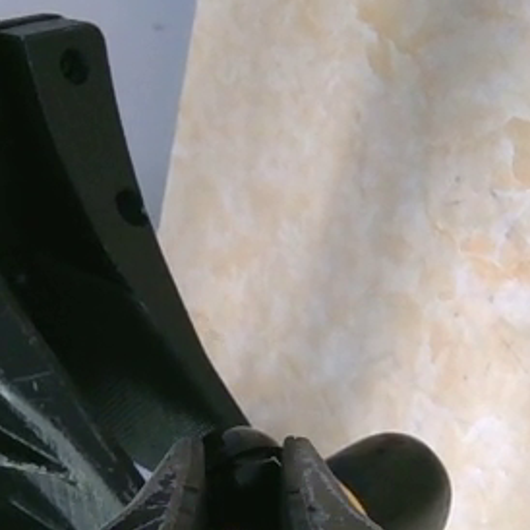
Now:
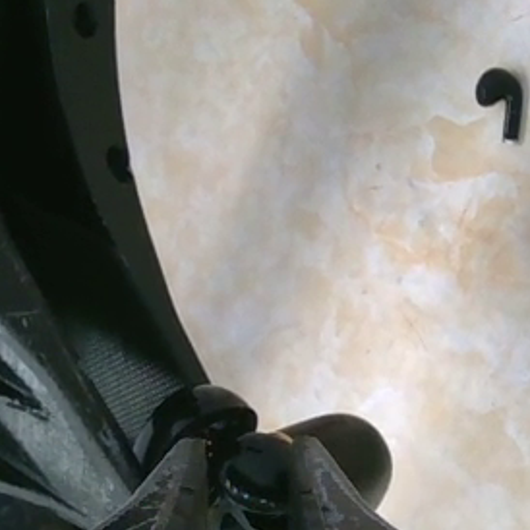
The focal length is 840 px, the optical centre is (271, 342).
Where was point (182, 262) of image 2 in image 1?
[276, 297]
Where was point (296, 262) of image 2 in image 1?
[385, 287]
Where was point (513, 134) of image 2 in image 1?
out of view
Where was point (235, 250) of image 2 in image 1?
[324, 281]
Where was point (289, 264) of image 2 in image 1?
[378, 290]
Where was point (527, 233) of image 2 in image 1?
out of view
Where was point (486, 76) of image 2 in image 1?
out of view
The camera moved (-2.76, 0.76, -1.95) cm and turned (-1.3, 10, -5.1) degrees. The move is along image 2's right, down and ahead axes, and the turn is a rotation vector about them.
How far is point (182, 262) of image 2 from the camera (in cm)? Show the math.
Same point in image 1: (276, 297)
Lens distortion: small
Corrected for the turn = (276, 297) rotated by (1.3, -10, 5.1) degrees = (133, 271)
Disparity in x = 133 − 182 = -49 px
Pixels from centre = 133 − 271 = -138 px
Depth = (focal length × move right − pixels from centre × move ahead) / disparity = (840 × (-2.76) − (-138) × (-1.95)) / (-49) = (-2318.4 − 269.1) / (-49) = -2587.5 / (-49) = 52.8 cm
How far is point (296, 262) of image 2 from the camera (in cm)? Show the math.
Same point in image 1: (385, 287)
Lens distortion: small
Corrected for the turn = (385, 287) rotated by (1.3, -10, 5.1) degrees = (243, 272)
Disparity in x = 243 − 296 = -53 px
Pixels from centre = 243 − 271 = -28 px
Depth = (focal length × move right − pixels from centre × move ahead) / disparity = (840 × (-2.76) − (-28) × (-1.95)) / (-53) = (-2318.4 − 54.6) / (-53) = -2373 / (-53) = 44.8 cm
